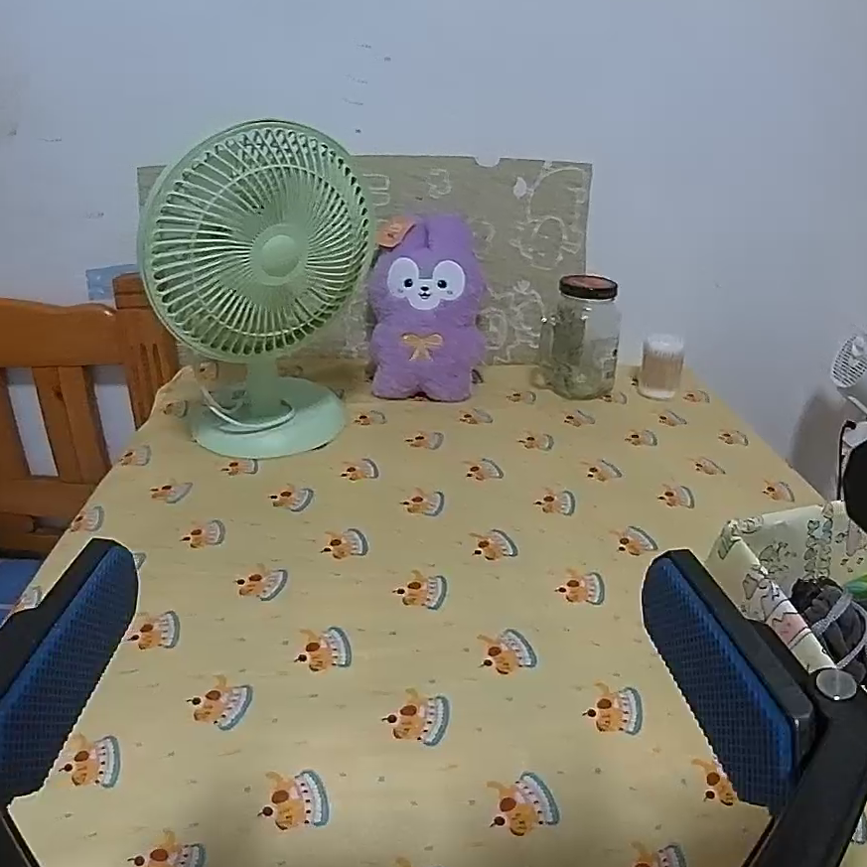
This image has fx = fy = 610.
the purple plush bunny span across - 12.3 centimetres
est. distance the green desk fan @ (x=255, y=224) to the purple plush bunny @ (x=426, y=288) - 26.7 centimetres
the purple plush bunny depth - 70.4 centimetres
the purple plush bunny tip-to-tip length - 22.1 centimetres
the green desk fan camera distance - 48.7 centimetres
